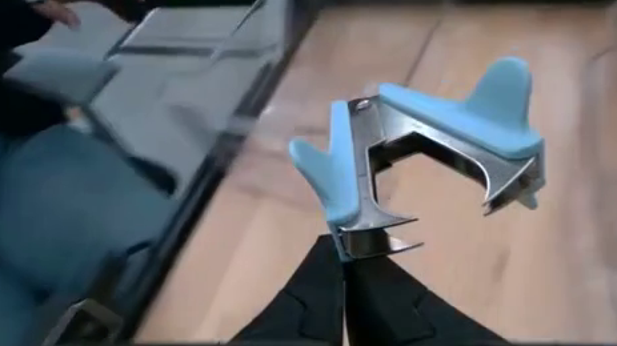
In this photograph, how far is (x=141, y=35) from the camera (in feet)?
1.939

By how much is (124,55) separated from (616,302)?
0.579m

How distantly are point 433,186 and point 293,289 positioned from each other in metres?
0.269

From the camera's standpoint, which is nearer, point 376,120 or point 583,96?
point 376,120

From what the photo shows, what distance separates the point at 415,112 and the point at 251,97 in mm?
347

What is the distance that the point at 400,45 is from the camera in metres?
0.439

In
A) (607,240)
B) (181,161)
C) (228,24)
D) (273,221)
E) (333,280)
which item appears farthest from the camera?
(228,24)

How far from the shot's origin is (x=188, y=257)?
34.1cm

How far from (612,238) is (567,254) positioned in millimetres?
30

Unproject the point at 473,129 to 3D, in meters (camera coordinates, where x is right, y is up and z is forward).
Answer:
(0.040, 0.011, 0.106)

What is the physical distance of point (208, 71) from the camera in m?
0.493

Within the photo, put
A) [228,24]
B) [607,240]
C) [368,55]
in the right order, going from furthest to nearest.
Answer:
[228,24], [368,55], [607,240]

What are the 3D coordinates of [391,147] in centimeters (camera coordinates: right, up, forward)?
(2.1, 0.7, 11.3)

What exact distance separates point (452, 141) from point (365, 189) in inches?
1.00

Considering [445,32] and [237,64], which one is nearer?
[445,32]

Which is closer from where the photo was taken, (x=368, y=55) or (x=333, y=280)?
(x=333, y=280)

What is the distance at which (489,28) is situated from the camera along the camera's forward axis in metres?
0.422

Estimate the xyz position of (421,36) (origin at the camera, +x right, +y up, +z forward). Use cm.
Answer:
(11.4, 13.8, 43.9)

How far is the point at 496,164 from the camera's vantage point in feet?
0.332

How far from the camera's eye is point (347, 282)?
85 mm

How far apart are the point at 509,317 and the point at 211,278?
8.08 inches

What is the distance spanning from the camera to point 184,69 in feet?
1.670

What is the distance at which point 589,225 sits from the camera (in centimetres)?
27.8
